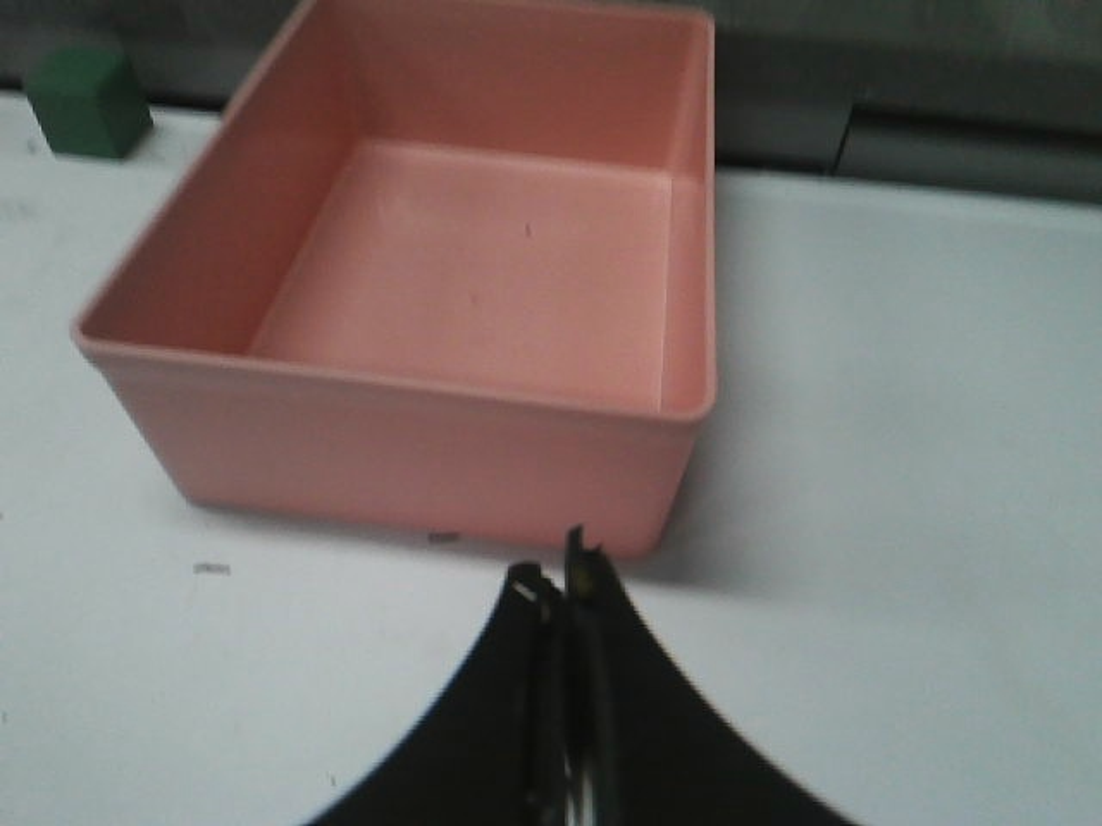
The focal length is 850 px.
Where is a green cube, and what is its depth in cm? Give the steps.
Pixel: (86, 95)
Edges: (65, 49), (111, 157)
Size in pixels = sqrt((111 - 65)^2 + (157 - 49)^2) = 117 px
Physical size: about 7.5 cm
Distance = focal length * physical size / size in pixels = 850 * 7.5 / 117 = 54.5 cm
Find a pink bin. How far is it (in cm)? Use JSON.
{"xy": [415, 305], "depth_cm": 48.2}
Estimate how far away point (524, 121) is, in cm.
56.2
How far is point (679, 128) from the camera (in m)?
0.55
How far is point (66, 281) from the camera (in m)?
0.49
